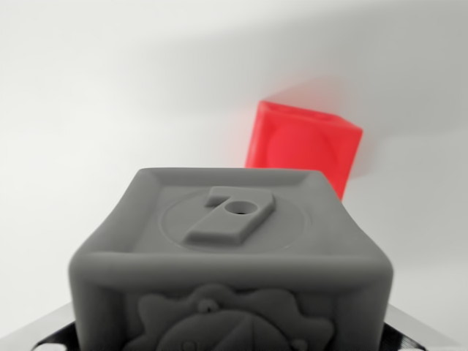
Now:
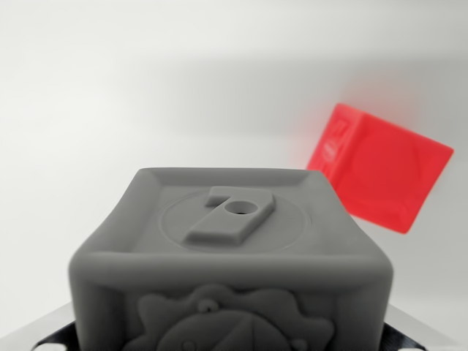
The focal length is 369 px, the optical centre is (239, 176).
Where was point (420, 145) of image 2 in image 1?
[328, 131]
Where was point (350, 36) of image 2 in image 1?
[257, 34]
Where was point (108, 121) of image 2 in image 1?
[45, 155]
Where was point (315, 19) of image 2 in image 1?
[219, 23]
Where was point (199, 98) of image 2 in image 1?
[126, 119]
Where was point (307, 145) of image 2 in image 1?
[240, 147]
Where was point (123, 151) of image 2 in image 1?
[65, 181]
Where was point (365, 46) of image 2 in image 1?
[273, 41]
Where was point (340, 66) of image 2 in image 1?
[254, 65]
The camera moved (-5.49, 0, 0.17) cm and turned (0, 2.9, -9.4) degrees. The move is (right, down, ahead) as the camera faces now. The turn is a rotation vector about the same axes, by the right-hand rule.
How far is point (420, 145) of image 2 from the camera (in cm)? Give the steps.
In image 1: (328, 131)
Lens distortion: small
Corrected for the turn = (328, 131) rotated by (0, -2.9, 9.4) degrees = (315, 145)
Shift in x = 315 - 420 = -105 px
Pixels from centre = 315 - 239 = 76 px
Depth = (focal length * move right - pixels from centre * move ahead) / shift = (369 * (-5.49) - 76 * 0.17) / (-105) = (-2025.81 - 12.92) / (-105) = -2038.73 / (-105) = 19.4 cm
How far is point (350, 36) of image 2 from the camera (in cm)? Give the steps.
In image 1: (257, 34)
Lens distortion: small
Corrected for the turn = (257, 34) rotated by (0, -2.9, 9.4) degrees = (261, 38)
Shift in x = 261 - 350 = -89 px
Pixels from centre = 261 - 239 = 22 px
Depth = (focal length * move right - pixels from centre * move ahead) / shift = (369 * (-5.49) - 22 * 0.17) / (-89) = (-2025.81 - 3.74) / (-89) = -2029.55 / (-89) = 22.8 cm
